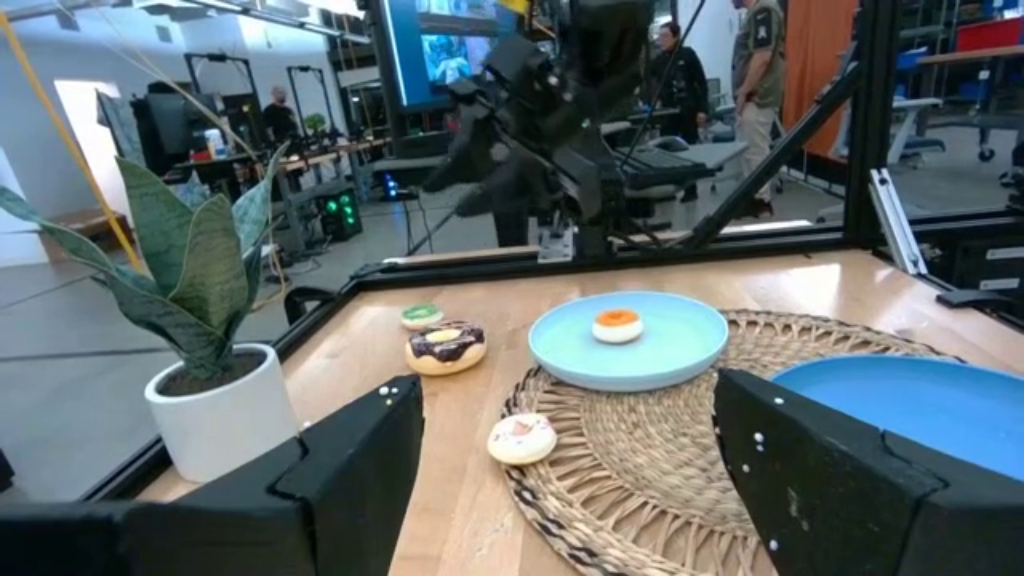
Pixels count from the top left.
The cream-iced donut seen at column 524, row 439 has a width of 4.8 cm.
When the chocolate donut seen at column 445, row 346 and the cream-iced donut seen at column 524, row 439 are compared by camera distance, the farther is the chocolate donut.
